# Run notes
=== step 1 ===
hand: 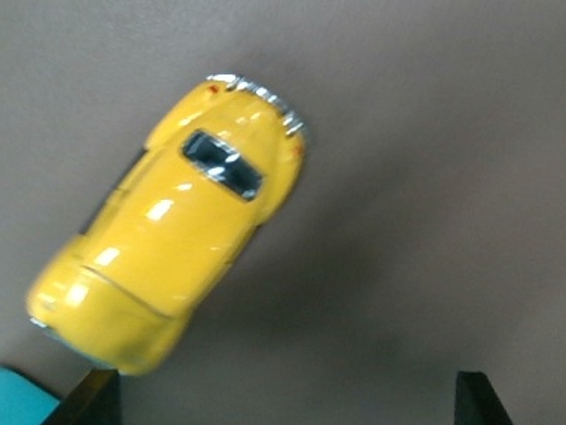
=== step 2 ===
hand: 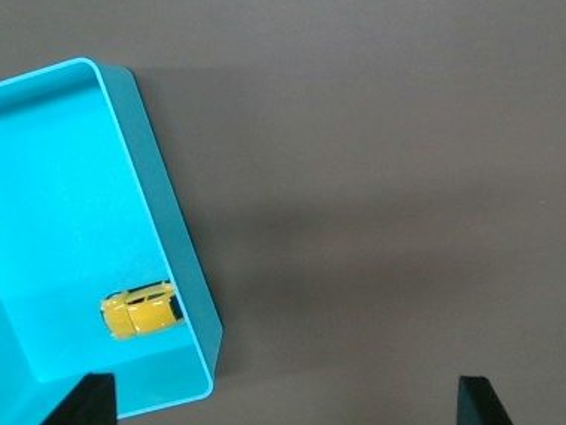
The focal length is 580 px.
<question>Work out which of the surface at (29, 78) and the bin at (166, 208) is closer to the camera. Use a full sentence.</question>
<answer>In this photo, of the surface at (29, 78) and the bin at (166, 208), the one closer to the camera is the surface at (29, 78).</answer>
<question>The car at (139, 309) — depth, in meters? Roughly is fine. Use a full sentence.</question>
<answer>Along the camera's viewing axis, the car at (139, 309) is 0.59 meters out.</answer>
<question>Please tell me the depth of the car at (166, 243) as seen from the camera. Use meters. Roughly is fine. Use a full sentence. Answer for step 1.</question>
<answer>Relative to the camera, the car at (166, 243) sits at a depth of 0.17 meters.</answer>
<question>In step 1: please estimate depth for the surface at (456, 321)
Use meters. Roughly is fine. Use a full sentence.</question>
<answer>Measured from the camera, the surface at (456, 321) is 0.21 meters away.</answer>
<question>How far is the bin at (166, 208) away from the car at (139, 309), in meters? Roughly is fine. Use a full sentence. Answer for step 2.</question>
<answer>distance from the bin at (166, 208) to the car at (139, 309) is roughly 0.11 meters</answer>
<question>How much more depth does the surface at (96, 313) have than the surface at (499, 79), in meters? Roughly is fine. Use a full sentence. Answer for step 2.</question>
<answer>From the viewpoint, the surface at (96, 313) is farther than the surface at (499, 79) by approximately 0.10 meters.</answer>
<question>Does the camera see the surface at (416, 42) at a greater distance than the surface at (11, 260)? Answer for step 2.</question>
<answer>nope</answer>
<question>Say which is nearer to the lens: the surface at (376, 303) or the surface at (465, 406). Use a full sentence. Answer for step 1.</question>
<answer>Checking the surface at (376, 303) against the surface at (465, 406), the one with less depth is the surface at (465, 406).</answer>
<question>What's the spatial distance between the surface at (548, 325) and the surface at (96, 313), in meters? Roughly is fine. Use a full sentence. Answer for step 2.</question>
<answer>The 3D distance between the surface at (548, 325) and the surface at (96, 313) comes to 0.49 meters.</answer>
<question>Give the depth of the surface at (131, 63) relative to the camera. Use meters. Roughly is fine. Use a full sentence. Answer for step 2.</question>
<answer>The surface at (131, 63) lies at roughly 0.57 meters from the camera.</answer>
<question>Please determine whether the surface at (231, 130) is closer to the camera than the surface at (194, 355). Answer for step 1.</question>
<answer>yep</answer>
